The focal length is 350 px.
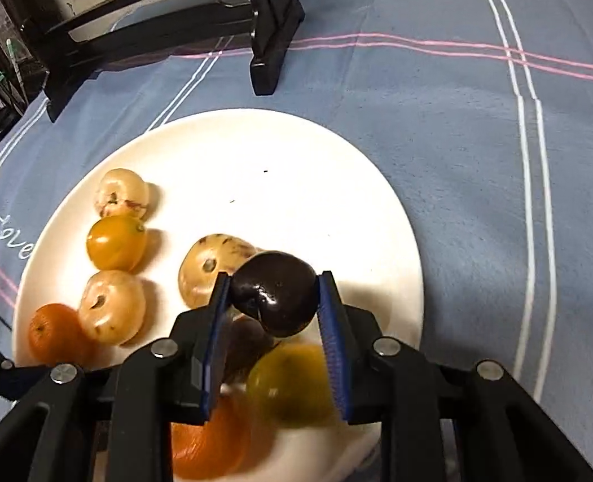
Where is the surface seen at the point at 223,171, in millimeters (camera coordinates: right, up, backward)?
(-50, 47, -231)

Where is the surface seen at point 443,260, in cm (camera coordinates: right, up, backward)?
(7.5, -1.2, -16.6)

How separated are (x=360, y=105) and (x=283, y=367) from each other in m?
0.184

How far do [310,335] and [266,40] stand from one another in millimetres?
251

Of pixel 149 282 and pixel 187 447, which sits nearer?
pixel 187 447

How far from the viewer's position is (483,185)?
0.175m

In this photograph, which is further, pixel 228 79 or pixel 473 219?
pixel 228 79

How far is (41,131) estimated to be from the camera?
0.372 m

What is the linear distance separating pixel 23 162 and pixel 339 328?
0.462 m

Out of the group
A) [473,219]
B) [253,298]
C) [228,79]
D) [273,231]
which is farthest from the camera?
[228,79]

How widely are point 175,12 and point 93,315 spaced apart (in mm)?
318

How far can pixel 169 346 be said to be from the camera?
0.080m

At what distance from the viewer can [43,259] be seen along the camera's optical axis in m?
0.209

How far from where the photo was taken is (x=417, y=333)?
13.3cm

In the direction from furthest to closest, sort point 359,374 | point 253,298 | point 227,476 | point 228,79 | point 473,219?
1. point 228,79
2. point 473,219
3. point 227,476
4. point 253,298
5. point 359,374

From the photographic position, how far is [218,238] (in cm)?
17.4

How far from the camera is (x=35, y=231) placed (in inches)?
10.70

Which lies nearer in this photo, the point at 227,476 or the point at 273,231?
the point at 227,476

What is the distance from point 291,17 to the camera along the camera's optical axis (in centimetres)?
30.5

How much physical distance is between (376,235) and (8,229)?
1.161 feet

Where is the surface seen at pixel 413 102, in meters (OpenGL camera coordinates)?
(0.083, 0.093, -0.217)

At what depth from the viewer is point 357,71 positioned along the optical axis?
0.249 meters

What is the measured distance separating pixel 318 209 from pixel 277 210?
0.027m
